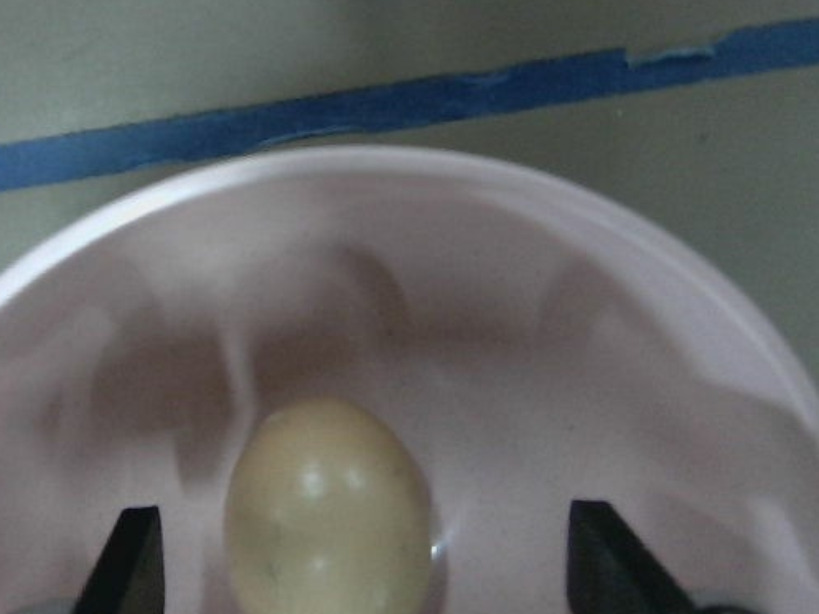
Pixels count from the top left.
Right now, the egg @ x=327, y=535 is 1.9 cm from the gripper tips.
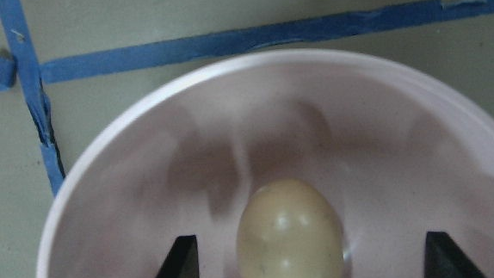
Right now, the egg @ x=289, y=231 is 1.9 cm from the gripper tips.
